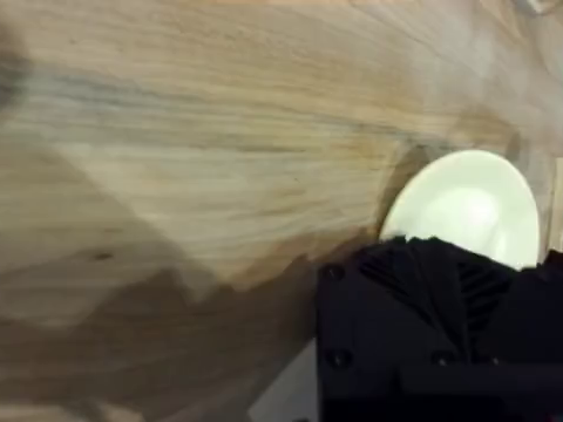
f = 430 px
Can you measure the plate at (x=465, y=211) to the spot at pixel (x=329, y=199), in centimeters?
They're about 8.2 centimetres apart.

Please tell me the depth of the plate at (x=465, y=211) as seen from the camera. [centimeters]
The camera is 20.9 centimetres from the plate at (x=465, y=211).

How far does the camera sit from the spot at pixel (x=365, y=204), in centimeters?
Close to 19.2 centimetres.

At what distance from the camera does the spot at pixel (x=253, y=93) appear, in centimeters?
Roughly 13.7 centimetres.

the spot at pixel (x=329, y=199) further than 41 centimetres from cam
nope

Let me know whether the spot at pixel (x=12, y=293) is farther from the camera than 4 centimetres.
yep

Camera-to-spot at pixel (x=374, y=170) range, in centimeters?
About 19.6 centimetres from the camera.

The spot at pixel (x=113, y=205) — depth, in centimeters?
Roughly 10.6 centimetres.

